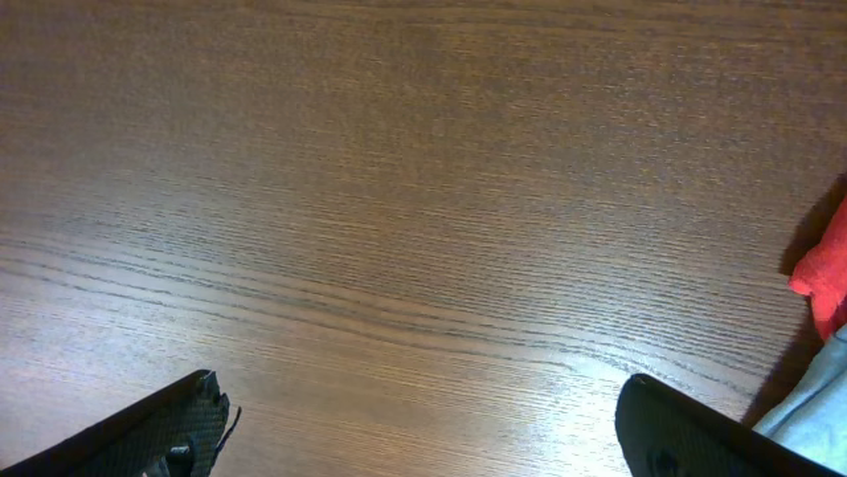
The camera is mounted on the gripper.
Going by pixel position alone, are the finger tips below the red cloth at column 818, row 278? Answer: Yes.
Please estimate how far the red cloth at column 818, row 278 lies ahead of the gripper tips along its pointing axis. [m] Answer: I'd say 0.097 m.
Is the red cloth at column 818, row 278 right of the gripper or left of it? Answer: Right, no doubt.
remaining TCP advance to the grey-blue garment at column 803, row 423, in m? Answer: About 0.084 m, forward only.
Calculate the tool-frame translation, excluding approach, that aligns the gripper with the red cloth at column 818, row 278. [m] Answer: The sideways and vertical offset from the gripper's axis to the red cloth at column 818, row 278 is 0.180 m to the right and 0.026 m down.
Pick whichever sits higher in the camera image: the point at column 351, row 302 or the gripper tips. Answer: The point at column 351, row 302 is higher in the camera image.
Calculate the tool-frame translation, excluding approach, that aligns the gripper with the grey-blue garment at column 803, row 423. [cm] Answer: Shift 19.0 cm to the right and 10.0 cm down.
